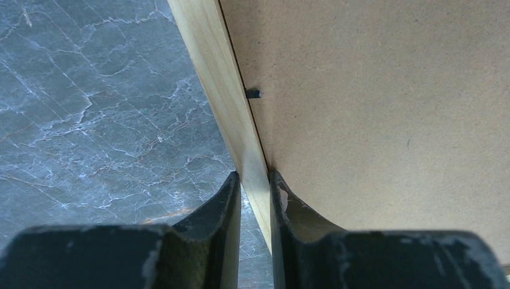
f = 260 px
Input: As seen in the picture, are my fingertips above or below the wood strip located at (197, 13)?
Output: Below.
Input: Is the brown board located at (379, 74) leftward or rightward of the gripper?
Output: Right.
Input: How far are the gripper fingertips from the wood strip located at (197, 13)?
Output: Approx. 8.9 cm.
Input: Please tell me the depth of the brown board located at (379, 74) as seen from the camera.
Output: Approx. 11.8 cm.
